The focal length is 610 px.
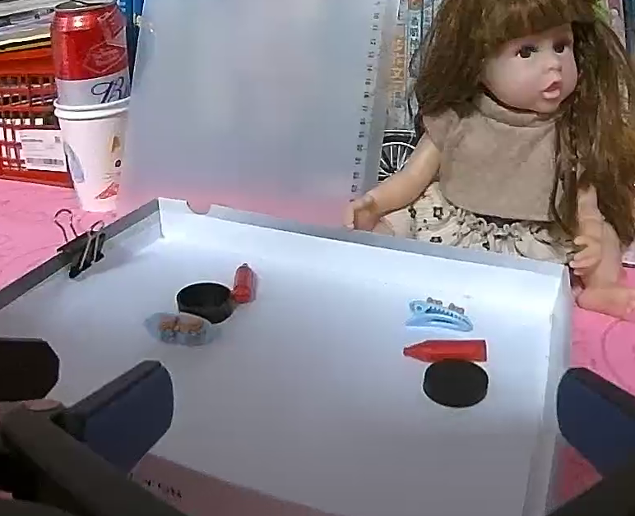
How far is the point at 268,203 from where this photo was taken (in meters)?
0.475

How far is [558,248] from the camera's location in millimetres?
413

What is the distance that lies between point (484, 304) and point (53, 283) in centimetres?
27.1

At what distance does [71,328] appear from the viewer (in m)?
0.346

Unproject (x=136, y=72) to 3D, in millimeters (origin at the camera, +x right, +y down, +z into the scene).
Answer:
(-157, -157, 495)

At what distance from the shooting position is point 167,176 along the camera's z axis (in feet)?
1.625

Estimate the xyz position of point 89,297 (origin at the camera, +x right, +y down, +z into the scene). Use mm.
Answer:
(-147, 27, 376)

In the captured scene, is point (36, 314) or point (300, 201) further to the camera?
point (300, 201)

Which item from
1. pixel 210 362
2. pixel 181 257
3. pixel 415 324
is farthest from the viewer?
pixel 181 257

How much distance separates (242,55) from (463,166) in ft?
0.648

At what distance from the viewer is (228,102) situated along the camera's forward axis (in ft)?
1.570

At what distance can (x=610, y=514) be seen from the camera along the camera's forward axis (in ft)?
0.196

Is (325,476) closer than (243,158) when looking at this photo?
Yes

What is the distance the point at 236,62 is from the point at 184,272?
0.179 meters

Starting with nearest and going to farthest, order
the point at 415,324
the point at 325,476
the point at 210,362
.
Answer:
the point at 325,476
the point at 210,362
the point at 415,324

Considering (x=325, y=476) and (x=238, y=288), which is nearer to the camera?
(x=325, y=476)

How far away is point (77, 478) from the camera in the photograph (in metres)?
0.069

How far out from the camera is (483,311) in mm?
363

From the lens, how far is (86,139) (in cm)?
48.9

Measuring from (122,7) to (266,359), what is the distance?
0.372 m

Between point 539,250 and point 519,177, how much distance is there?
59mm

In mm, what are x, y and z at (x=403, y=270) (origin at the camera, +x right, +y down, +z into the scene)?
(55, 8, 392)

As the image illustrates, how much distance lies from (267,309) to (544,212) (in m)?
0.198
